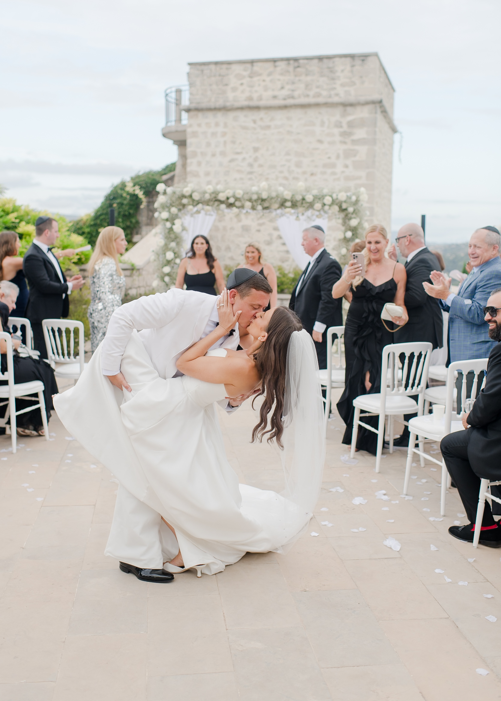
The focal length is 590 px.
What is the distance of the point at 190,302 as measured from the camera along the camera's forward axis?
2721 millimetres

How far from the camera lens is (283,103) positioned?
15.6m

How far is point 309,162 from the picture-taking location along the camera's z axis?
1577cm

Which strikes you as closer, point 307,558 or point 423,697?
point 423,697

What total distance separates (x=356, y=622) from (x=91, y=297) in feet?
17.7

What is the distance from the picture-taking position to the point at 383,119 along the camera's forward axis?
52.8 ft

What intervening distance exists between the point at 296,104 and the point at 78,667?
15.6 m

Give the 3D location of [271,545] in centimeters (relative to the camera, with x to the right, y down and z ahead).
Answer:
(11, 100, 302)

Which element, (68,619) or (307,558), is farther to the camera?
(307,558)

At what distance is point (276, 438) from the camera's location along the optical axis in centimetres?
283

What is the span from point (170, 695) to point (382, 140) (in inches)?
642

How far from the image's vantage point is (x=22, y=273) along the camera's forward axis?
5703 millimetres

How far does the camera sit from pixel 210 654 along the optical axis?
222 cm

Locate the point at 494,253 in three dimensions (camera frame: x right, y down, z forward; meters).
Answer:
(1.69, -0.67, 4.06)

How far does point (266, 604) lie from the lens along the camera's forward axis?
2605 millimetres

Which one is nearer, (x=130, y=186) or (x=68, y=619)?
(x=68, y=619)

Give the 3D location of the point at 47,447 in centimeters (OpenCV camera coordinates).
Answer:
(-167, 80, 484)

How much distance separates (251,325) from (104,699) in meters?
1.60

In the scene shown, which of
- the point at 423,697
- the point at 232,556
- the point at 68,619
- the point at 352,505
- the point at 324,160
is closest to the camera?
the point at 423,697

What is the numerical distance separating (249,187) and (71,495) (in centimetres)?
1284

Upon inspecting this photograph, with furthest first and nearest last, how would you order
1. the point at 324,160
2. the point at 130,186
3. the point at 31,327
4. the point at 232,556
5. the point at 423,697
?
the point at 130,186
the point at 324,160
the point at 31,327
the point at 232,556
the point at 423,697

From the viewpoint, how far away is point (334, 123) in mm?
15562

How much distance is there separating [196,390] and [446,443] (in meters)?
1.49
